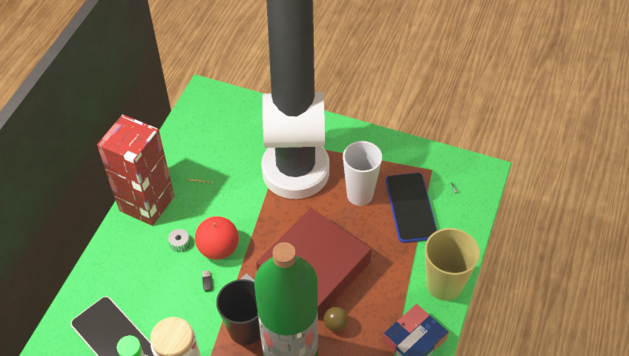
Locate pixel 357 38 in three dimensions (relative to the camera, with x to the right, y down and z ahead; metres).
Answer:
(0.154, -0.506, 3.122)

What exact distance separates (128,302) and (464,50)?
1961 mm

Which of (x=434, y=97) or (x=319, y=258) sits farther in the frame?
(x=434, y=97)

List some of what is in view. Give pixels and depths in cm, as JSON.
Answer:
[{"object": "phone", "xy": [410, 207], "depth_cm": 154.4}, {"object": "cup", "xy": [361, 180], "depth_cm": 148.2}]

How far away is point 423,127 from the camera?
9.421 feet

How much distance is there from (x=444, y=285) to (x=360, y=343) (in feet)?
0.543

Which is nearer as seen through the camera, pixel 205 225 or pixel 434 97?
pixel 205 225

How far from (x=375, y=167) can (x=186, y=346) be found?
1.473 feet

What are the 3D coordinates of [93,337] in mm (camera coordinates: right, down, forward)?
(-357, 258, 1398)

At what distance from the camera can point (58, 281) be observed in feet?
5.324

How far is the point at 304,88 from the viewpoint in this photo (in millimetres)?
1408

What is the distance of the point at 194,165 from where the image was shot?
1614 mm

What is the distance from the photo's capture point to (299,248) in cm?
145.0

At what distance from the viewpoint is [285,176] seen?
1.553 metres

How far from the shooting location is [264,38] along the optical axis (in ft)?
10.243

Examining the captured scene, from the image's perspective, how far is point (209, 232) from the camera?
1.445 meters

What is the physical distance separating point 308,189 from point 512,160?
1.401 m
